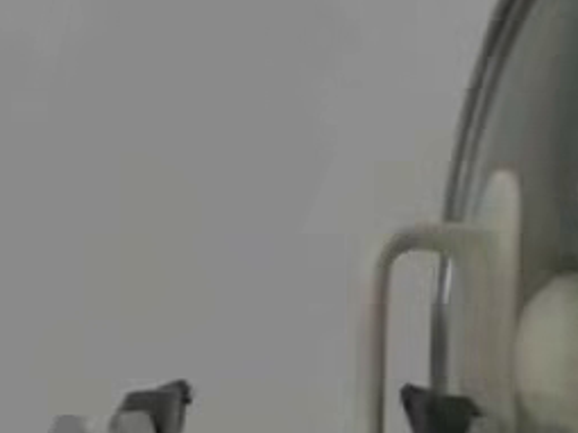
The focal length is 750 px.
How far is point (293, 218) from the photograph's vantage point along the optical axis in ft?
1.843

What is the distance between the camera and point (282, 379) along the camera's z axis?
0.557 m

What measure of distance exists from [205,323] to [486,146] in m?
0.300

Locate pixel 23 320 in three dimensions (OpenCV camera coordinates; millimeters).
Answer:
(-198, 77, 548)

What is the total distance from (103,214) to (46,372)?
0.411ft

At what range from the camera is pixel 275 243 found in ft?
1.839

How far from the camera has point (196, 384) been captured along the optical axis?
554 millimetres

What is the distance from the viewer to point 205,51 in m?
0.556

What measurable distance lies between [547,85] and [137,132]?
0.335 m

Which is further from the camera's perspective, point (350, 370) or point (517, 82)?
point (350, 370)

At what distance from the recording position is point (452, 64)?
564mm

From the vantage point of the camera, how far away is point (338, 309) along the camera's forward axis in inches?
22.09

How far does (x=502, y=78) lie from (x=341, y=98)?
10.67 inches

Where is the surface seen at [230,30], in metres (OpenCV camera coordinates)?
(-0.045, -0.139, 0.557)

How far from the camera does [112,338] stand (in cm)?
55.3

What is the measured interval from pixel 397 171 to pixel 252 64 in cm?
13.5

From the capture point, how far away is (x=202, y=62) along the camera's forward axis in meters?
0.556

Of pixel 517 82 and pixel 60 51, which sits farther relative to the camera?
pixel 60 51

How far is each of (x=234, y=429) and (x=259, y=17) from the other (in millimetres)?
308

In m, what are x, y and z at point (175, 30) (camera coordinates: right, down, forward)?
(-0.085, -0.138, 0.554)
